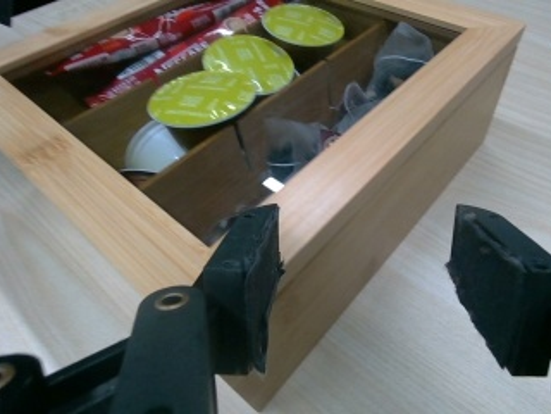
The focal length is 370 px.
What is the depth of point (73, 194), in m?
0.138
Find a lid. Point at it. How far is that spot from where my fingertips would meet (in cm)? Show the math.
Where the fingertips would meet: pixel (362, 235), depth ~ 11.2 cm
Lid: pixel (205, 97), depth ~ 18.3 cm
Ahead = object depth - fingertip depth = 18.3 - 11.2 = 7.1 cm
Right of the fingertips ~ -7.1 cm
Down from the fingertips ~ -6.2 cm
Total distance = sqrt(ahead**2 + right**2 + down**2) = sqrt(7.1**2 + (-7.1)**2 + (-6.2)**2) = 11.8 cm
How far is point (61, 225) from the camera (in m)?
0.240
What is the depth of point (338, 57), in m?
0.217
